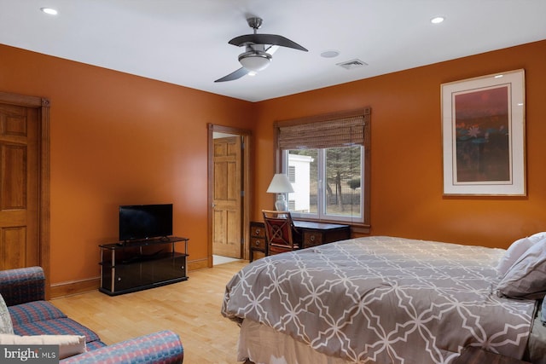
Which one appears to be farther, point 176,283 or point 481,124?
point 176,283

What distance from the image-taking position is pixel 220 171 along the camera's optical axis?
21.3 feet

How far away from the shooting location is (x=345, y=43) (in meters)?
3.68

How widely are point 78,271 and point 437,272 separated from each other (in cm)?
378

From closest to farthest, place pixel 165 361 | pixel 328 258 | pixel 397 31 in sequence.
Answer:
pixel 165 361
pixel 328 258
pixel 397 31

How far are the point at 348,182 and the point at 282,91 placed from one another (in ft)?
5.60

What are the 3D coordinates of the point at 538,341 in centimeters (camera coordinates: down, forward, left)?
(66, 152, -110)

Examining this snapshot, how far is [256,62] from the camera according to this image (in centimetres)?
305

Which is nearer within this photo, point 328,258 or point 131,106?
point 328,258

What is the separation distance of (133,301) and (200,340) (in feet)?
4.44

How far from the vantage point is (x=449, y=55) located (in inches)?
156

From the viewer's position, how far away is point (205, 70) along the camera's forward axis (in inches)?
177

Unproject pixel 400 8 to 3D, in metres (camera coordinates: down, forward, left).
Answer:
(-1.38, 2.93, -1.01)

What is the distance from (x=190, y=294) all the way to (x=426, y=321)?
9.82 ft

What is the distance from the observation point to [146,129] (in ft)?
15.8

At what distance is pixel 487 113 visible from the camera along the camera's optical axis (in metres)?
3.83

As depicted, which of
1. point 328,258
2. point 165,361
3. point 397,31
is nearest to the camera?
point 165,361

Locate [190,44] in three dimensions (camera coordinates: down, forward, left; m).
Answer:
(-1.38, 3.71, 0.83)

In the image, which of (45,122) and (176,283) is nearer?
(45,122)

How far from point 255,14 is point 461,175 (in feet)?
8.95

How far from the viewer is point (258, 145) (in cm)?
619

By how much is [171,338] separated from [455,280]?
1600 millimetres

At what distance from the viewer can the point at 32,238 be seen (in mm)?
3961
